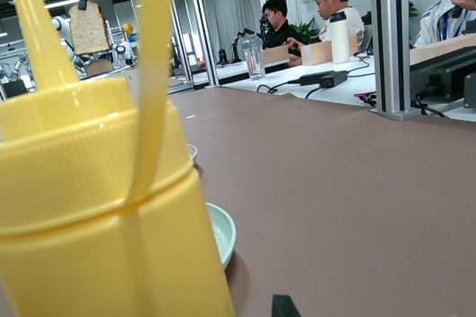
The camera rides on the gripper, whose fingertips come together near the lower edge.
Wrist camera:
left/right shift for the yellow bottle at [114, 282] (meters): 0.010 to the left
